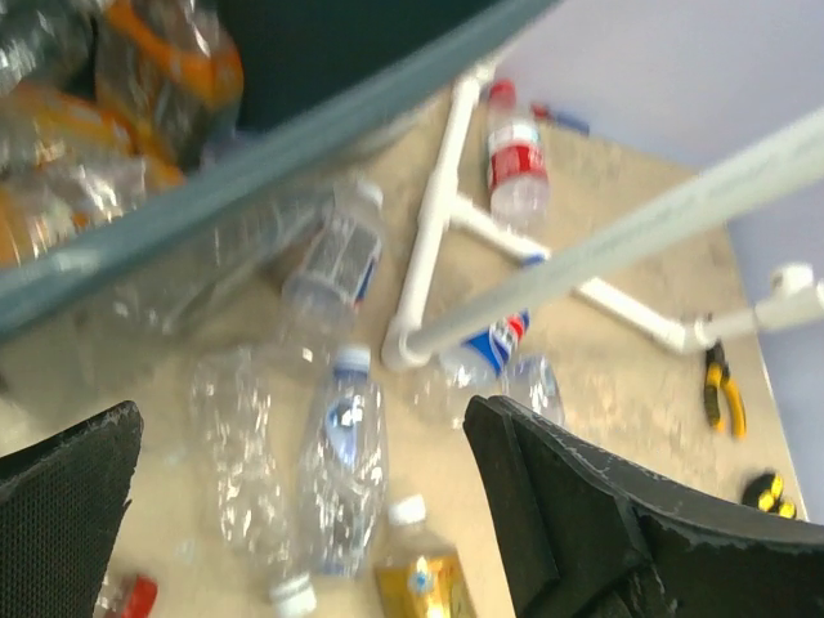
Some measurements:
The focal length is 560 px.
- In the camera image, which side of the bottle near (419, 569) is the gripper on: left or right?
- Left
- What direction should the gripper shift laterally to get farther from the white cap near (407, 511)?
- Left
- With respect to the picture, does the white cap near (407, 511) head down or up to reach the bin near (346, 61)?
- Up
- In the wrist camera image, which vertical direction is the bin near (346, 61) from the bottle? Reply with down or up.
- Up
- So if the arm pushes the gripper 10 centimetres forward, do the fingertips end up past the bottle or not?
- Yes
